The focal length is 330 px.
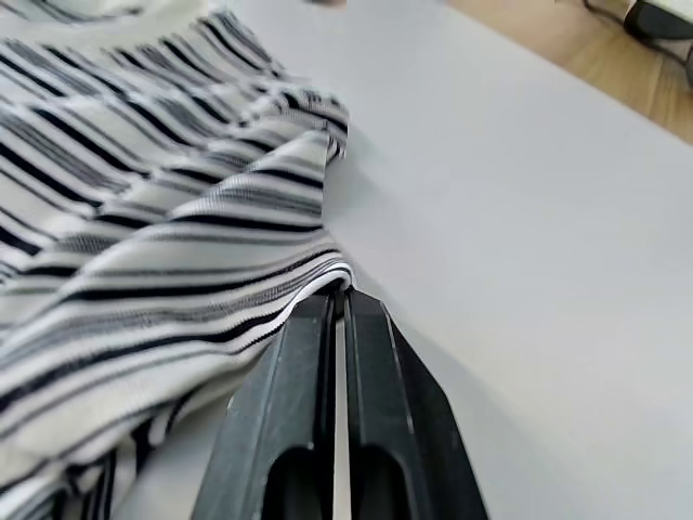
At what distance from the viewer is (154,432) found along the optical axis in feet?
0.28

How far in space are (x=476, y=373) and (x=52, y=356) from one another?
0.405ft

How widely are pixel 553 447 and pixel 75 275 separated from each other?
15.7 cm

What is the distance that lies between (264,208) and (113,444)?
8.1 centimetres

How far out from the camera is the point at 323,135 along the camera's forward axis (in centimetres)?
13.6

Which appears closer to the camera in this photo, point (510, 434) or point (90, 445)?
point (90, 445)

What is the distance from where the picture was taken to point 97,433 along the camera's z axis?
0.08 metres

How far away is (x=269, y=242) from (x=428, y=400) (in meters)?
0.08

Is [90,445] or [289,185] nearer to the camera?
[90,445]

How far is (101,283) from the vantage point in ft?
0.31

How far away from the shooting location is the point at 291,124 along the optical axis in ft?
0.47

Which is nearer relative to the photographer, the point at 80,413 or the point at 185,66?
the point at 80,413

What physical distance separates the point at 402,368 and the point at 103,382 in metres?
0.07

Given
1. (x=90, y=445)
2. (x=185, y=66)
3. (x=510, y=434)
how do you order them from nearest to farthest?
(x=90, y=445), (x=510, y=434), (x=185, y=66)

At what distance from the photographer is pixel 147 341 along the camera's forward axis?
0.297ft

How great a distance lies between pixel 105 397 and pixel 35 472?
0.02 meters

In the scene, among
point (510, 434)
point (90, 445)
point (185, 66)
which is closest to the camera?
point (90, 445)

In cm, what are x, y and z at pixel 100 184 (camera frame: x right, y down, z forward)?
(-8.7, -3.4, 11.7)

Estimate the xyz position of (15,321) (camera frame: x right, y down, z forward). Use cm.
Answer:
(-9.0, 1.1, 8.9)

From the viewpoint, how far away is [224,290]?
10.8 cm

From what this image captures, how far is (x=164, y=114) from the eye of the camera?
13.3 cm

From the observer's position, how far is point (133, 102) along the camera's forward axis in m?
0.13

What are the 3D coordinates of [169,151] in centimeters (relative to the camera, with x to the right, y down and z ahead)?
(-6.9, -5.1, 13.0)
